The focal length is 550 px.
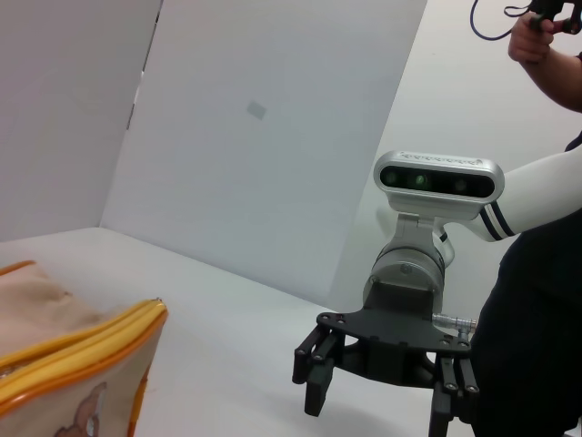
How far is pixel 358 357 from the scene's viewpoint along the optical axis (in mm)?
372

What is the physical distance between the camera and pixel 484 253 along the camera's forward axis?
1.719m

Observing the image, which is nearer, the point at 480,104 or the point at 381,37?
the point at 381,37

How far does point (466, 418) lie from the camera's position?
1.086 ft

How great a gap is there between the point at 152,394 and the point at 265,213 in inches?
18.58

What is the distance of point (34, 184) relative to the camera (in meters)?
0.737

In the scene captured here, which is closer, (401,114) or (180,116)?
(180,116)

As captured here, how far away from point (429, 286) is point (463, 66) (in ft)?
4.397

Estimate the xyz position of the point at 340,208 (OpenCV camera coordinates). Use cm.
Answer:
(8.9, -2.0, 88.5)

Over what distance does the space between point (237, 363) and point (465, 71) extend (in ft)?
4.275

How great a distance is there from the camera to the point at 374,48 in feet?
2.826

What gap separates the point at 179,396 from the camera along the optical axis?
1.554ft

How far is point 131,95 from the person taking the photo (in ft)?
2.975

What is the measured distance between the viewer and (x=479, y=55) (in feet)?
5.218

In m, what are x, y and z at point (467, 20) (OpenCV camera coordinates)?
(0.521, -0.572, 1.595)

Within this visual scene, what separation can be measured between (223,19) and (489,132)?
992mm

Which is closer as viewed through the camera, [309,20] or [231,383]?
[231,383]

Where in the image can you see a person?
(536, 273)
